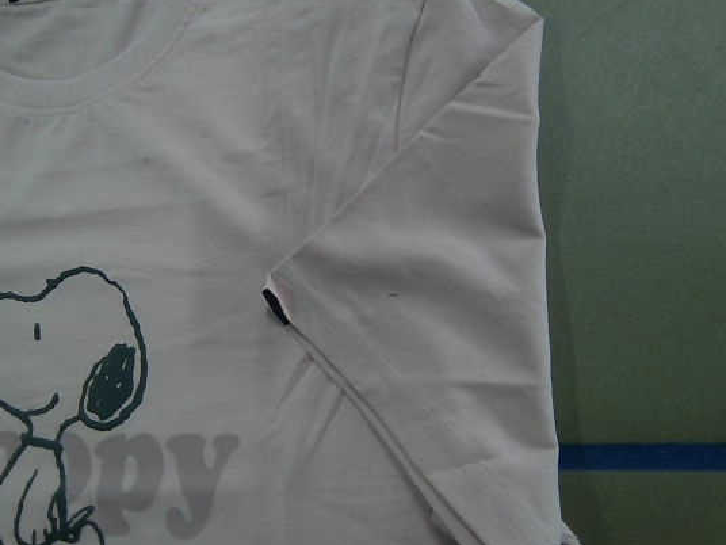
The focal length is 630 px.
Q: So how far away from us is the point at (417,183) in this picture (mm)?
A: about 270 mm
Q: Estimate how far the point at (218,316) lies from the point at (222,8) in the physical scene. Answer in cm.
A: about 15.6 cm
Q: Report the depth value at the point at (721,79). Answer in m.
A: about 0.243 m
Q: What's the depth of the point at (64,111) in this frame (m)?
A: about 0.332 m
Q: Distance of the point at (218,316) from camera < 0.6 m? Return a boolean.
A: true
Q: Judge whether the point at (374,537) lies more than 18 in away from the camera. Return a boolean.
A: false
